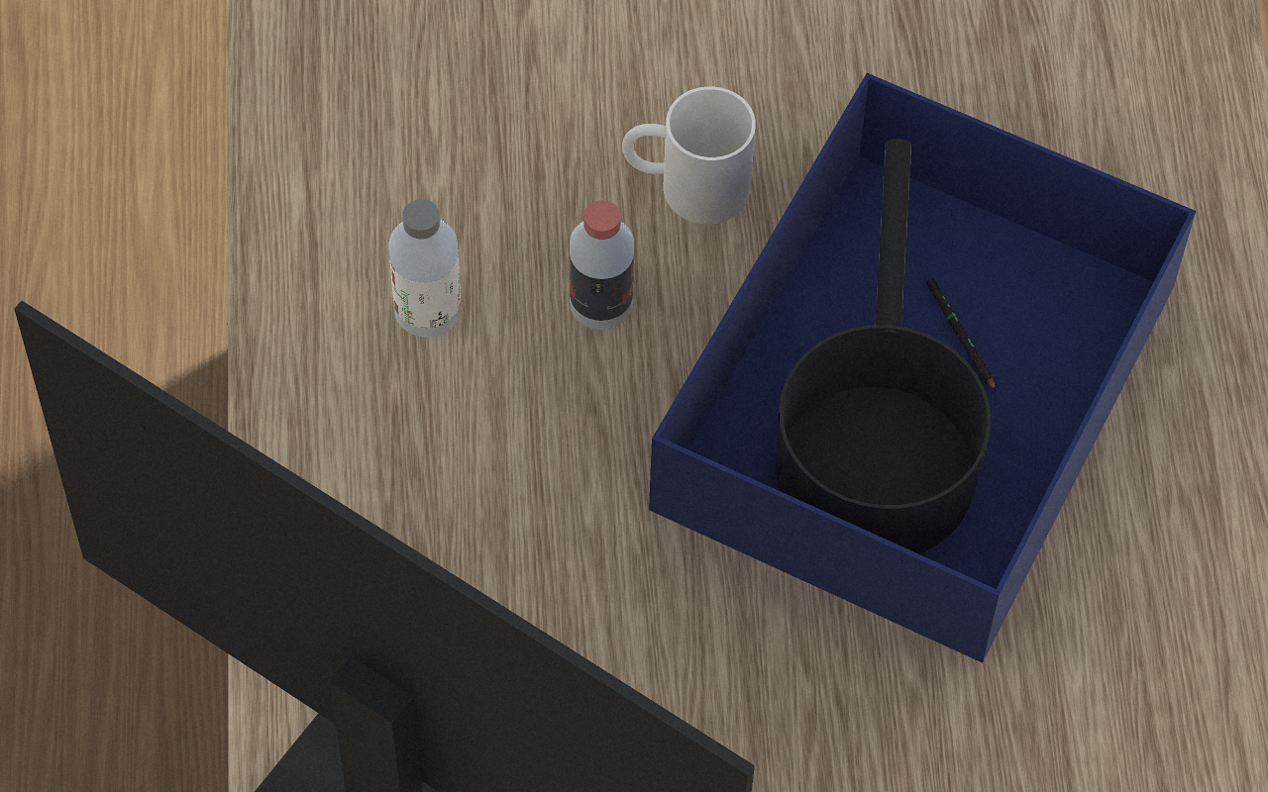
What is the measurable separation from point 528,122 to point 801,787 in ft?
2.198

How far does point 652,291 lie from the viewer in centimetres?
284.6

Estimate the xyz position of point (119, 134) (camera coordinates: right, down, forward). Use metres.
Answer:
(-0.623, -0.317, 4.042)

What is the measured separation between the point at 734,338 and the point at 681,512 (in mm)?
153

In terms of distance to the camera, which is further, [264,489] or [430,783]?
[430,783]

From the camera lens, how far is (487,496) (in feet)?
9.004

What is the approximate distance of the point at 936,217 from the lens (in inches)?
113.59

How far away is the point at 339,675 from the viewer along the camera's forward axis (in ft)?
7.718

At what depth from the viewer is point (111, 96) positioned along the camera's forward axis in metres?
4.069

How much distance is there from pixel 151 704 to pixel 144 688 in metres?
0.021

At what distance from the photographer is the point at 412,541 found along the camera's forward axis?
2723 mm

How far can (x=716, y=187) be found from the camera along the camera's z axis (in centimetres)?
283.3

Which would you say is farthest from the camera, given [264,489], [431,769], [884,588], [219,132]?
[219,132]

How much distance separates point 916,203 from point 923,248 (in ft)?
0.154

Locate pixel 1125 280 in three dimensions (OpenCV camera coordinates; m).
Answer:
(0.421, -0.099, 2.856)

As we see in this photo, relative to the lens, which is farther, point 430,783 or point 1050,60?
point 1050,60

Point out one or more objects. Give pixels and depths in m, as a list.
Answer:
- pot (885, 410): 2.783 m

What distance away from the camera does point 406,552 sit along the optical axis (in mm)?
2161
